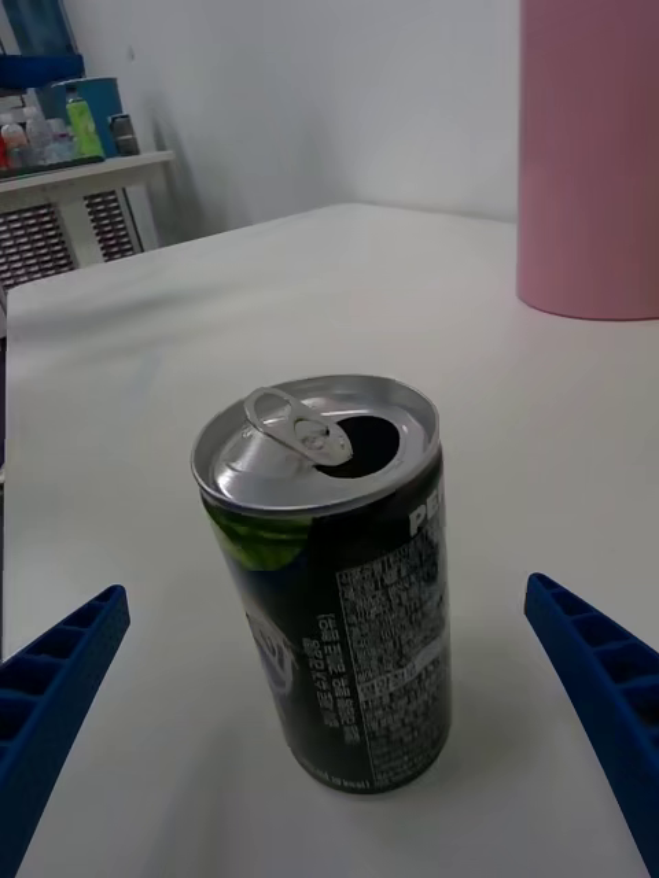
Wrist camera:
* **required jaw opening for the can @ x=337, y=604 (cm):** 4.6
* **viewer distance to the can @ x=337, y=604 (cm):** 10.3
